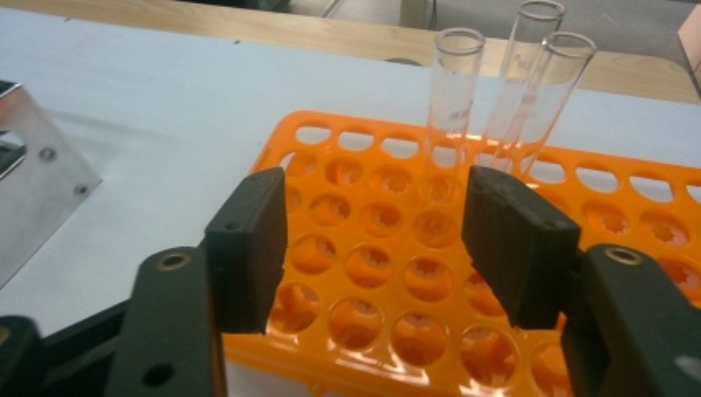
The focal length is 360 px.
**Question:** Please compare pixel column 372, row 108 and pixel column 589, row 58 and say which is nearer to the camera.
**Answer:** The nearer to the camera, of pixel column 372, row 108 and pixel column 589, row 58, is pixel column 589, row 58.

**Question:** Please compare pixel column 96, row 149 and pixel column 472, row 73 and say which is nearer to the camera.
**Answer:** The nearer to the camera, of pixel column 96, row 149 and pixel column 472, row 73, is pixel column 472, row 73.

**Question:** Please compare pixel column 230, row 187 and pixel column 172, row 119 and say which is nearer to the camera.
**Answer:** The nearer to the camera, of pixel column 230, row 187 and pixel column 172, row 119, is pixel column 230, row 187.

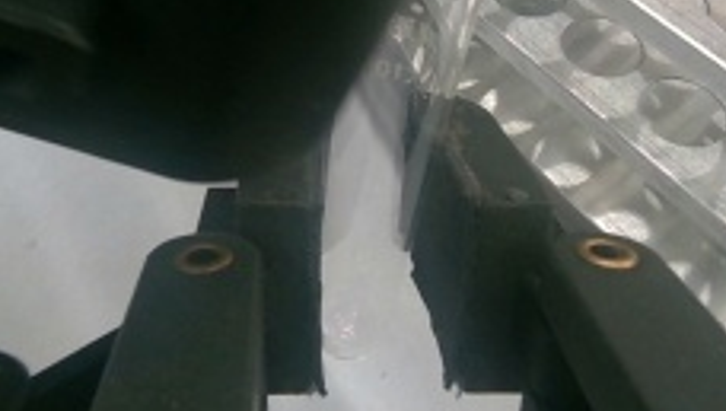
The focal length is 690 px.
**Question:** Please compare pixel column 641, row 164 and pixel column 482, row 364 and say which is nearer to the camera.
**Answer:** The nearer to the camera, of pixel column 641, row 164 and pixel column 482, row 364, is pixel column 482, row 364.

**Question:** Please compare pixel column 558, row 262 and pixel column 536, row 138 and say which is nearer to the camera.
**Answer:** The nearer to the camera, of pixel column 558, row 262 and pixel column 536, row 138, is pixel column 558, row 262.

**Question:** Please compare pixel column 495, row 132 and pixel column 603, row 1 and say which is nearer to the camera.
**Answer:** The nearer to the camera, of pixel column 495, row 132 and pixel column 603, row 1, is pixel column 495, row 132.

